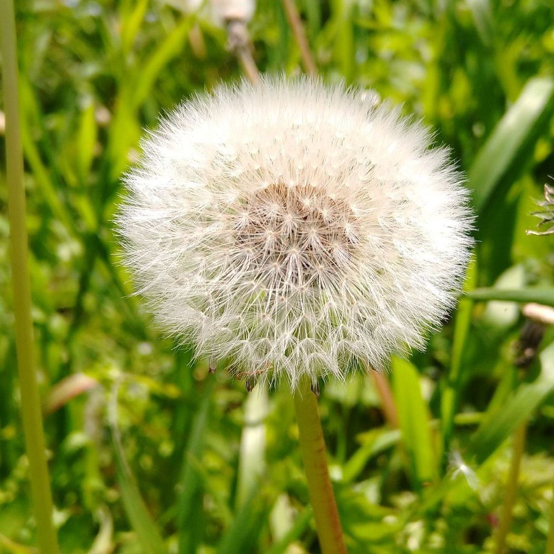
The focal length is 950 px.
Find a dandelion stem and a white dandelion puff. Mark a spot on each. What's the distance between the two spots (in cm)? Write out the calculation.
Dandelion stem: pixel (242, 48), depth ≈ 23.7 cm
White dandelion puff: pixel (294, 230), depth ≈ 13.4 cm
Difference in the image plane ≈ 5.2 cm
Depth difference = 23.7 - 13.4 = 10.3 cm
Straight-line distance = √(difference in the image plane² + depth difference²) = √(5.2² + 10.3²) = 11.5 cm
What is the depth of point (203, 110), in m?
0.15
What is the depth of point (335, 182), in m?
0.14
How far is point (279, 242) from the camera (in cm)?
13.5
